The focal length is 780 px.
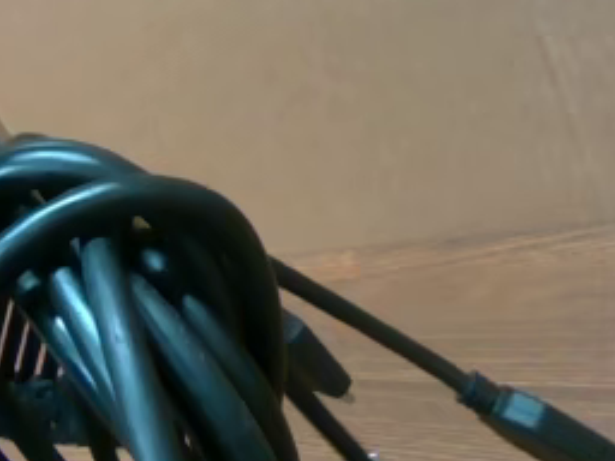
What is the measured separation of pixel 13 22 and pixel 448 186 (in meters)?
0.489

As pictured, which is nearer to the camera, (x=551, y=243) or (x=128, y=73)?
(x=551, y=243)

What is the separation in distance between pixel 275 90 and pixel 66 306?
0.603m

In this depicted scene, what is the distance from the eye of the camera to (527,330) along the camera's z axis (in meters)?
0.518

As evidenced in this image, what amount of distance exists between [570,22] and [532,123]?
81mm

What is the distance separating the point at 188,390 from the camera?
73 mm

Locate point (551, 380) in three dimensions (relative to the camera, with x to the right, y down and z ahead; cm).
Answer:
(14.5, 8.9, 47.0)

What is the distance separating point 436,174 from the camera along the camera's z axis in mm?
629

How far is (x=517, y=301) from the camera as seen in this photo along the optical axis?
0.549 m

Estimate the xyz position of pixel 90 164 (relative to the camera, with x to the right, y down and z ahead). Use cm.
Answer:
(-2.4, -0.7, 8.5)

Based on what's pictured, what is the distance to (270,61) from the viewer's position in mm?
649

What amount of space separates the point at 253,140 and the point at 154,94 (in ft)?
0.374

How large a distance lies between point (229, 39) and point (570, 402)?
39.6cm

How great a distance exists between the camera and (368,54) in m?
0.593

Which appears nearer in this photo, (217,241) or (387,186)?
(217,241)

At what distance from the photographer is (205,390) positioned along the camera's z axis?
74 mm

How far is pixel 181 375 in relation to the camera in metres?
0.074

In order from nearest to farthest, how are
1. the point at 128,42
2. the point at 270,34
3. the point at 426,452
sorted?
the point at 426,452 → the point at 270,34 → the point at 128,42

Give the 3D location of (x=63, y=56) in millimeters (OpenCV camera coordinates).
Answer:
(-251, -179, 791)

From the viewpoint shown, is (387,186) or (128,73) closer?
(387,186)

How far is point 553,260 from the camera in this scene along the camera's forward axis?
0.566 meters

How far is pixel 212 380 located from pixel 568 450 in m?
0.112

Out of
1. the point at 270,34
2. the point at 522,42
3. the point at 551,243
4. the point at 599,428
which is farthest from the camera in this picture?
the point at 270,34
